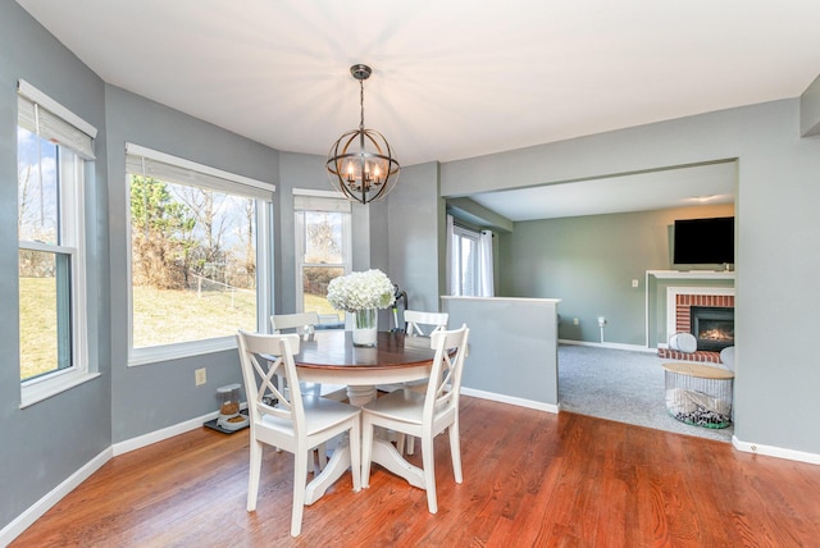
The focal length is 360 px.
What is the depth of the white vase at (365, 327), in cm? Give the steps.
Endpoints: (366, 308), (364, 347)
True span ≈ 24.2 cm
Span in the image = √((366 − 364)² + (347 − 308)²) = 39 px
Depth = focal length × true span ÷ span in the image = 360 × 24.2 ÷ 39 = 223.4 cm
